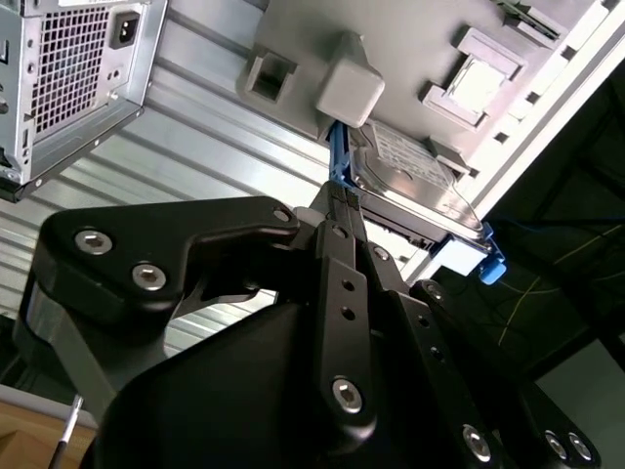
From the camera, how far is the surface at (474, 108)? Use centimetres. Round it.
32 centimeters
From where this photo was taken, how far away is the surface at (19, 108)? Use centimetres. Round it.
18 centimeters
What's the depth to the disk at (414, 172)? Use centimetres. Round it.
27 centimeters
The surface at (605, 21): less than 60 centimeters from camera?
yes
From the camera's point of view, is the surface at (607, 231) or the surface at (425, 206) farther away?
the surface at (607, 231)
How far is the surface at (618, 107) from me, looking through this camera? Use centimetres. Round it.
106 centimeters
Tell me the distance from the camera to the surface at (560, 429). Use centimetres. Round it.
8 centimeters
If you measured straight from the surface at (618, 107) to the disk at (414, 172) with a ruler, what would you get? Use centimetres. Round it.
116 centimeters
